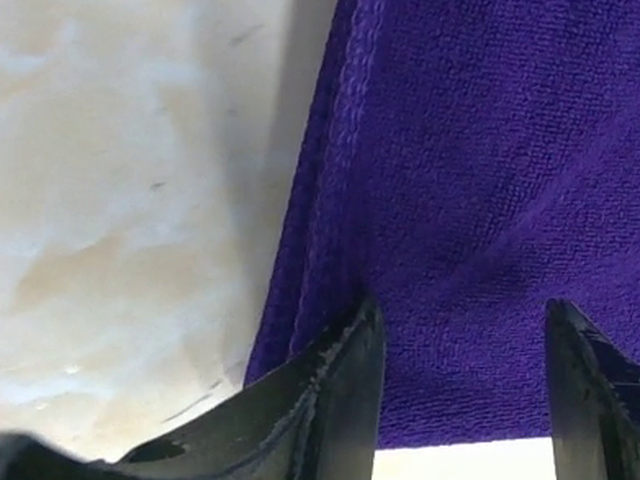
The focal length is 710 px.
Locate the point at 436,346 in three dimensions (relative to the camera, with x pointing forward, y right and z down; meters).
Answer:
(0.157, 0.026, 0.024)

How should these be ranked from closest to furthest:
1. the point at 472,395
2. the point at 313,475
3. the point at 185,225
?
the point at 313,475 < the point at 185,225 < the point at 472,395

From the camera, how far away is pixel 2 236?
0.131 m

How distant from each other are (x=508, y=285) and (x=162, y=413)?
79mm

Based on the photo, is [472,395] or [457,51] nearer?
[457,51]

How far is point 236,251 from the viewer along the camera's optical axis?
0.143m

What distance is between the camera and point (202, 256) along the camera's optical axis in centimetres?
14.1

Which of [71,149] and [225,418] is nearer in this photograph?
[225,418]

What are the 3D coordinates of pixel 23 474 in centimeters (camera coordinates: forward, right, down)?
(3.7, -1.4, 1.1)

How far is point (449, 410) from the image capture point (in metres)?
0.166

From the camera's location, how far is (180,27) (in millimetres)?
120

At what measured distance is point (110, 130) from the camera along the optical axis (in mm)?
126

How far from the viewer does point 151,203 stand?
0.439ft

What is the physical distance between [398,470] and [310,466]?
0.380ft

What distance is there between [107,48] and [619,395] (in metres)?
0.094

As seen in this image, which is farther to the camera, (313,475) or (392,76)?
(392,76)

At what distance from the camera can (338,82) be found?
0.125 m

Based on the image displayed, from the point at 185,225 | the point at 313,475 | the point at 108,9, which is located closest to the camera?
the point at 313,475

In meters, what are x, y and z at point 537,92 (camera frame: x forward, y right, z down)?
(0.134, 0.043, -0.029)

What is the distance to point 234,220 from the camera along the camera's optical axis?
0.139 m

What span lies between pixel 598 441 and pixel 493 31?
7.8 cm

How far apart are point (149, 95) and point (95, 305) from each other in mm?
42

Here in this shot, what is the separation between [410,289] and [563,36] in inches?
2.36
